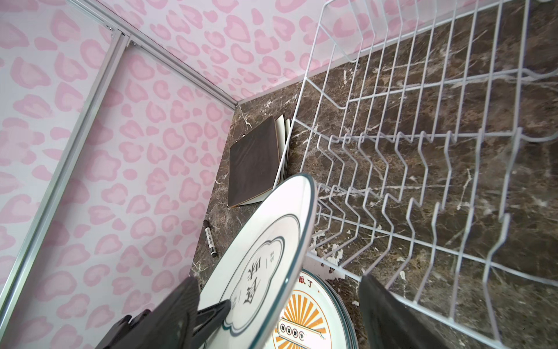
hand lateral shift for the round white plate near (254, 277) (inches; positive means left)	+0.7
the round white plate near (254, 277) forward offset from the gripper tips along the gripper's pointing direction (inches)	2.2
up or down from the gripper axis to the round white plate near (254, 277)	down
